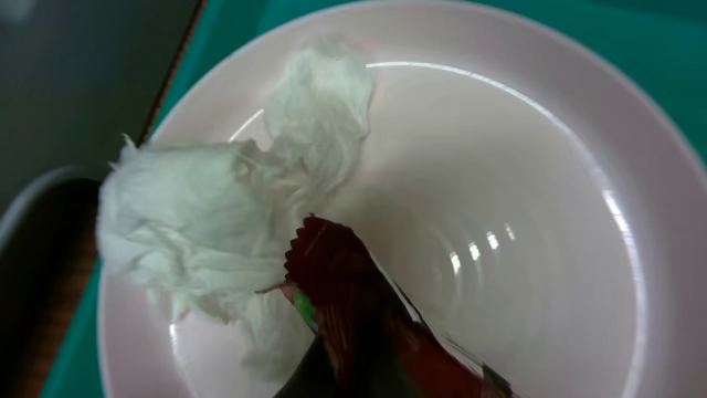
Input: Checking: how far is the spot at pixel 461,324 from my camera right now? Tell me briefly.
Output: Depth: 4.7 inches.
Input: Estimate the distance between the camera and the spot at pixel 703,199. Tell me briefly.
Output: 3.9 inches or so.
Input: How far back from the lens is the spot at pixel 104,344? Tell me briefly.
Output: 4.5 inches.
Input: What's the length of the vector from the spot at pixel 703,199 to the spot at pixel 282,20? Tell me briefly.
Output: Estimated: 6.1 inches.
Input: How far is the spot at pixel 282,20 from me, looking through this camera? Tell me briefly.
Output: 5.9 inches, roughly.
